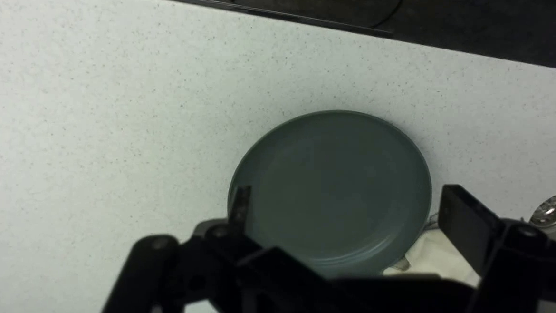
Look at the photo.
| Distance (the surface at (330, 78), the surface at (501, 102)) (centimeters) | 21 |
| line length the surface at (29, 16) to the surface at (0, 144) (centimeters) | 16 |
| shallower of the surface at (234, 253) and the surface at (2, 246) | surface at (234, 253) |
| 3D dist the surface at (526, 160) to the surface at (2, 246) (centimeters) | 72 |
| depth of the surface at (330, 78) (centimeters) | 41 |
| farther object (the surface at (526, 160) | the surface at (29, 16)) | surface at (526, 160) |
